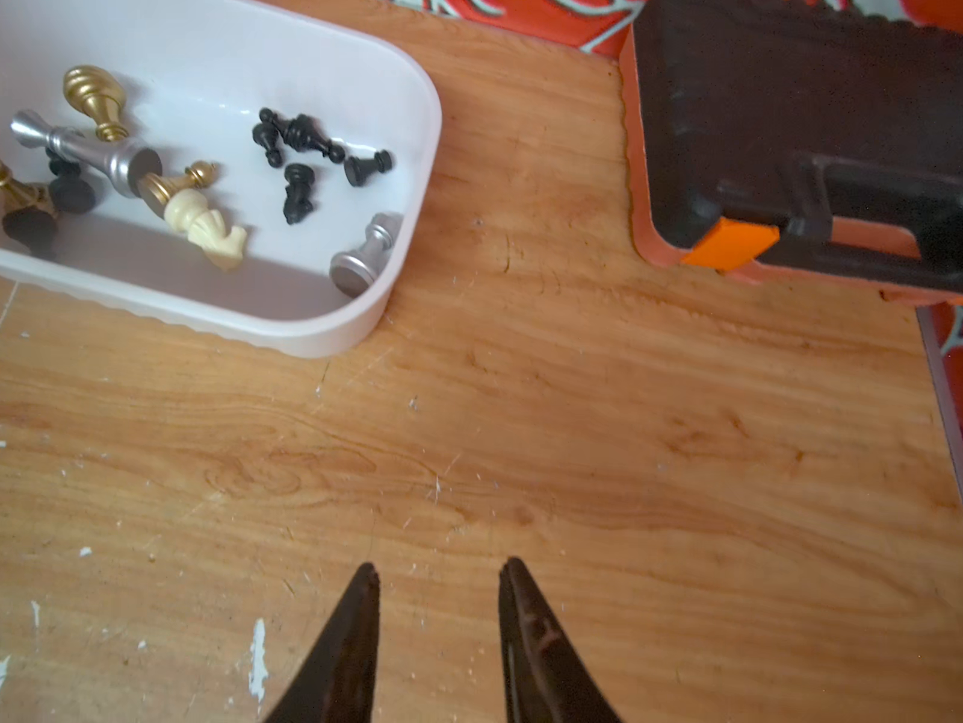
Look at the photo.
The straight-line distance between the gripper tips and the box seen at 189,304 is 13.7 centimeters.
